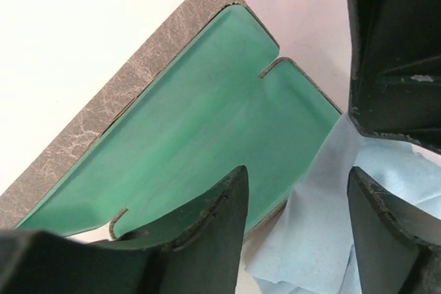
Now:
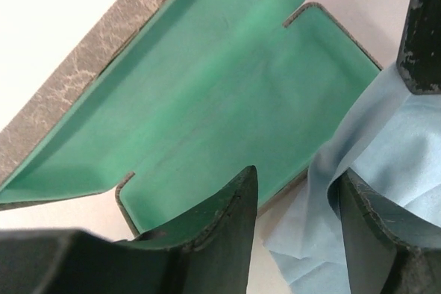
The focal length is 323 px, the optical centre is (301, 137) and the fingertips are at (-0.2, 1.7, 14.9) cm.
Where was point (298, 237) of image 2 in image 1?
[276, 264]
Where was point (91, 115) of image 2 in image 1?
[90, 161]
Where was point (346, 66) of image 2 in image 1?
[314, 109]
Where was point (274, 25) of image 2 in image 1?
[252, 76]
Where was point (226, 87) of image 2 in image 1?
[210, 131]
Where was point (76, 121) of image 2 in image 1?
[79, 170]
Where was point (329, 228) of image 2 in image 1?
[302, 256]
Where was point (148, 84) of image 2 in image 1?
[141, 132]
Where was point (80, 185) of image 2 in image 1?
[77, 223]
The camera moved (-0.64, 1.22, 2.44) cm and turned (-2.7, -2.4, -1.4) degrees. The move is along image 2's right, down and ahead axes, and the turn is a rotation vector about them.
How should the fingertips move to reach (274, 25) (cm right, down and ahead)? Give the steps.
Same point in image 1: (252, 76)
Lens distortion: small
Without the rotation = (252, 76) rotated by (2.7, 2.4, 1.4) degrees = (267, 59)
Disparity in y = 59 − 25 = 34 px
Pixels from centre = 59 − 137 = -78 px
Depth = (focal length × move down − pixels from centre × move ahead) ÷ disparity = (323 × 1.22 − (-78) × 2.44) ÷ 34 = (394.06 − (-190.32)) ÷ 34 = 584.38 ÷ 34 = 17.2 cm
Right of the camera = (x − centre x) × depth ÷ focal length = (274 − 301) × 17.2 ÷ 323 = -1.4 cm
Down from the camera = (y − centre y) × depth ÷ focal length = (25 − 137) × 17.2 ÷ 323 = -6.0 cm
Offset = (right, down, depth) − fingertips = (-1.4, -6.0, 17.2) − (-0.2, 1.7, 14.9) = (-1.2, -7.7, 2.3) cm
Would the fingertips close on that exact spot? no
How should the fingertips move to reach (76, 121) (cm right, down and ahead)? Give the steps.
Same point in image 1: (79, 170)
Lens distortion: small
Without the rotation = (79, 170) rotated by (2.7, 2.4, 1.4) degrees = (99, 149)
Disparity in y = 149 − 121 = 28 px
Pixels from centre = 149 − 137 = 12 px
Depth = (focal length × move down − pixels from centre × move ahead) ÷ disparity = (323 × 1.22 − 12 × 2.44) ÷ 28 = (394.06 − 29.28) ÷ 28 = 364.78 ÷ 28 = 13.0 cm
Right of the camera ≈ -9.2 cm
Down from the camera ≈ -0.7 cm
Offset = (right, down, depth) − fingertips = (-9.2, -0.7, 13.0) − (-0.2, 1.7, 14.9) = (-9.0, -2.4, -1.9) cm
Would the fingertips close on that exact spot? no
